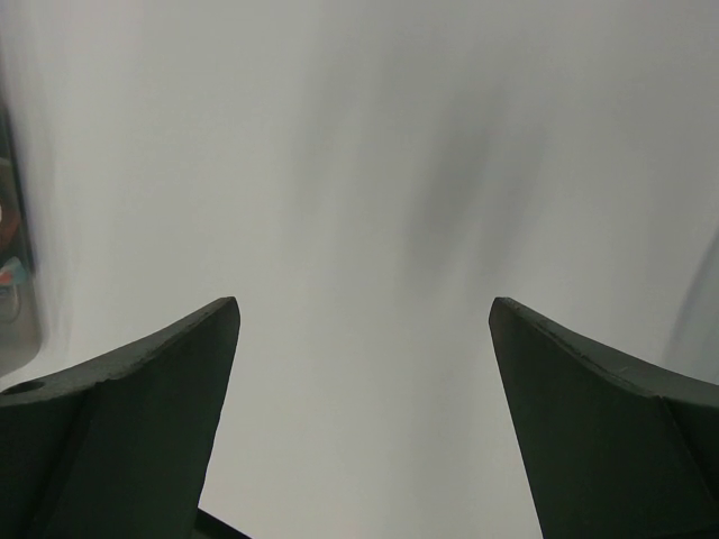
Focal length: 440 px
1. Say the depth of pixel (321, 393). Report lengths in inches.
I'd estimate 13.8 inches.
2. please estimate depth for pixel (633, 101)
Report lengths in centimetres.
25.3 centimetres.
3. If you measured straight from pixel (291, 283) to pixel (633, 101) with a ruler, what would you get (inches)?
Around 10.0 inches.
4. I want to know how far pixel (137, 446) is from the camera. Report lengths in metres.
Roughly 0.086 metres.
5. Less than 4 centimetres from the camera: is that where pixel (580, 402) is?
No.
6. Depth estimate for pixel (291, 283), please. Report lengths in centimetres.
It's about 34.1 centimetres away.
